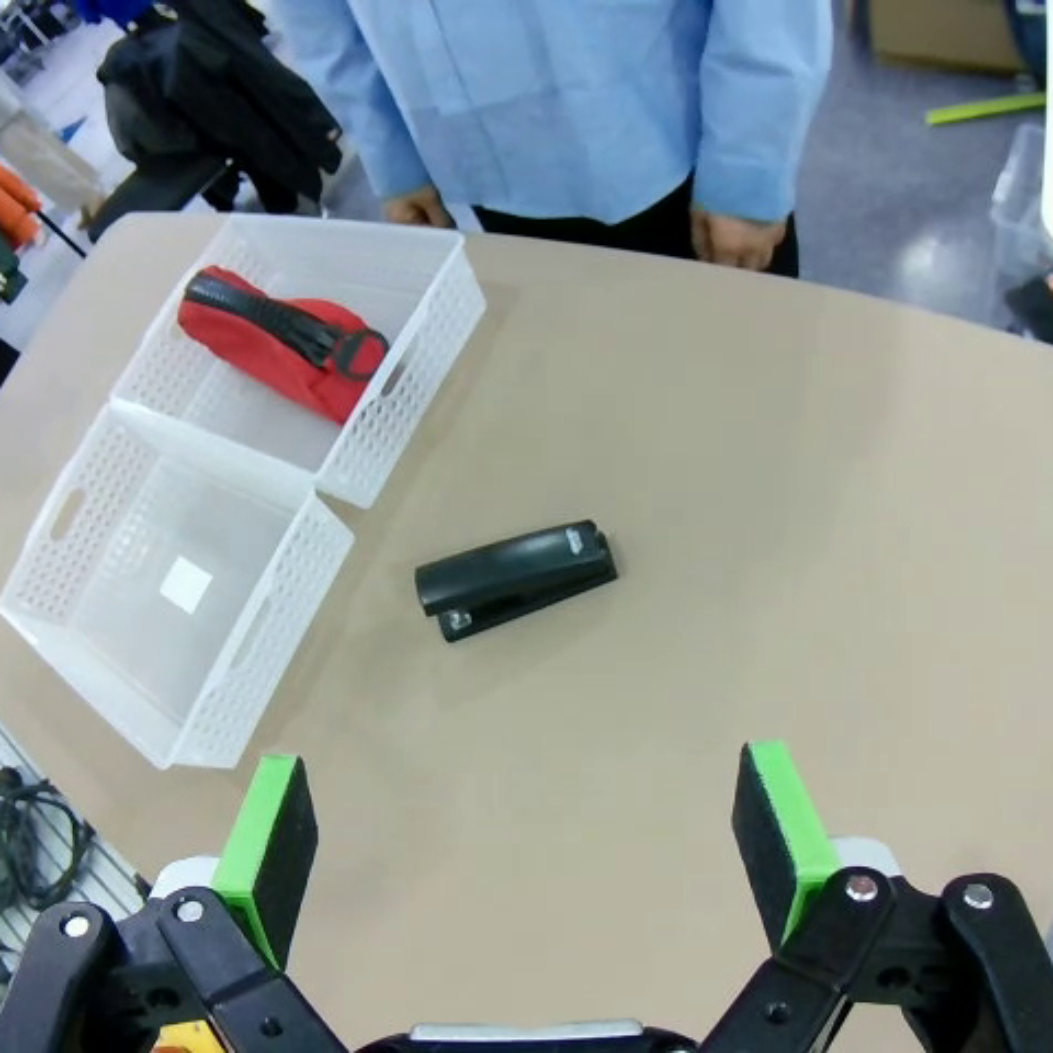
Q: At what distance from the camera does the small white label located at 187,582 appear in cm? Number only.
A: 61.8
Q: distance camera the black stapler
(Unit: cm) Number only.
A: 46.3
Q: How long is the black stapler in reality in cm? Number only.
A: 11.3
